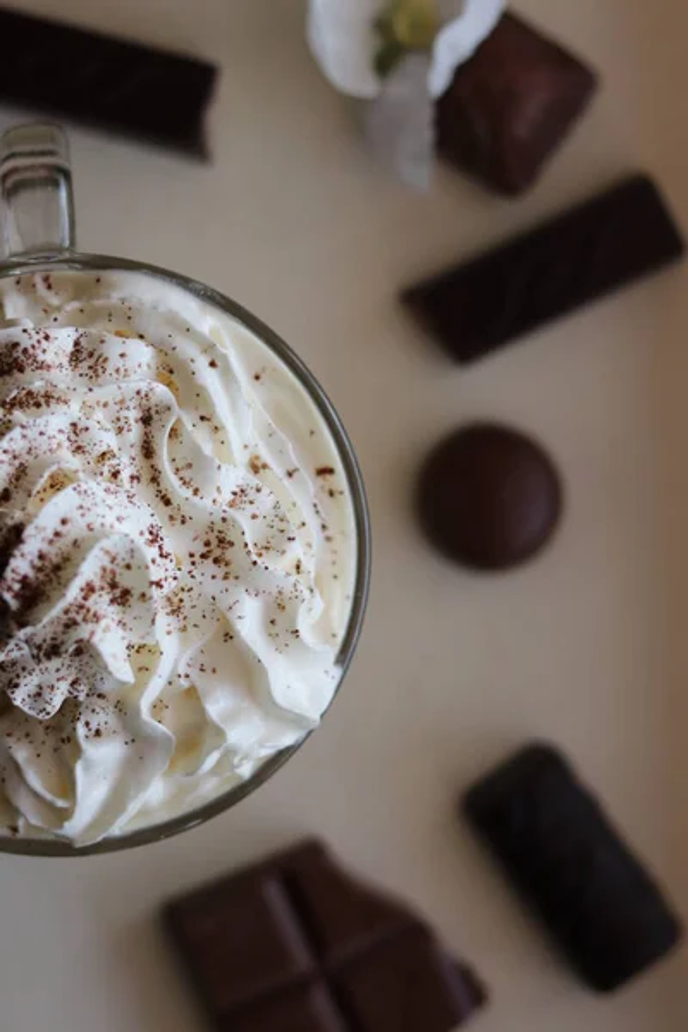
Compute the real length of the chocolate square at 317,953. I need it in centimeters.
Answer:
6.3 centimeters.
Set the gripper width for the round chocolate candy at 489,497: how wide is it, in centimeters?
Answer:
2.8 centimeters.
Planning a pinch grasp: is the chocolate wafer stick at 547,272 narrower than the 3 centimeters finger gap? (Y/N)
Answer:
Y.
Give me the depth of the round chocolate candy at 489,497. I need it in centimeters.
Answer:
33.6 centimeters.
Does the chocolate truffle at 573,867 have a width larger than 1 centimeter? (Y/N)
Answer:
Y.
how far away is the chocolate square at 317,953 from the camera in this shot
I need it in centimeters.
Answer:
33.4 centimeters.
